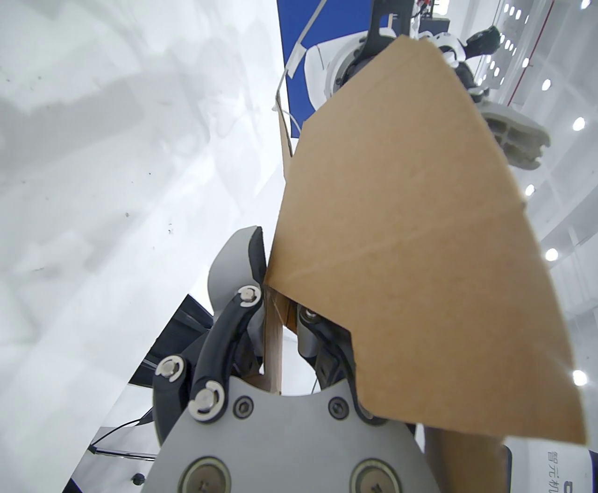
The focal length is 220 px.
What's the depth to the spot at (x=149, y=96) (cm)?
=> 20.1 cm
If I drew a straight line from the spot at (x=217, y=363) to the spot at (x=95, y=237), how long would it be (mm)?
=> 198 mm
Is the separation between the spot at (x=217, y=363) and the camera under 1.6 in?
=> no
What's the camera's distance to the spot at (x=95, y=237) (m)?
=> 0.188 m
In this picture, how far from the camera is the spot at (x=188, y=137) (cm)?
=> 25.4 cm
